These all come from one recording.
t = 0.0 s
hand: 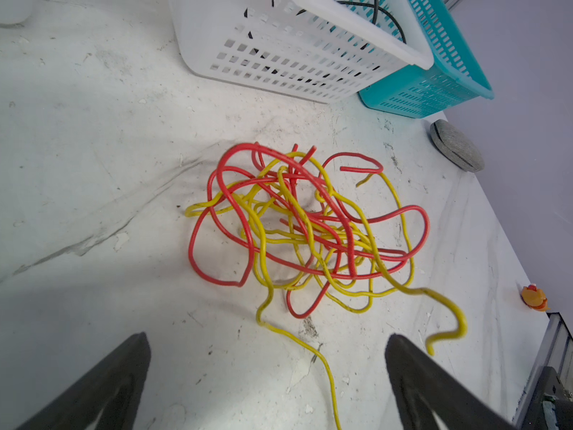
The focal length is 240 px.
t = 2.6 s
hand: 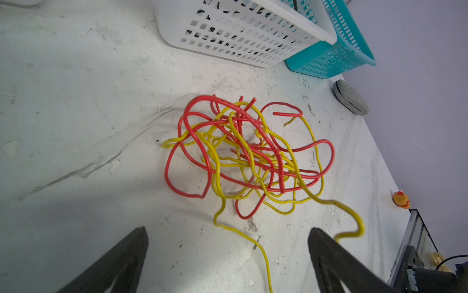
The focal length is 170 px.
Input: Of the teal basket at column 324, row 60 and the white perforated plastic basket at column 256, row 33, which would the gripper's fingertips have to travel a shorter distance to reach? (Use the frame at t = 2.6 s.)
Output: The white perforated plastic basket
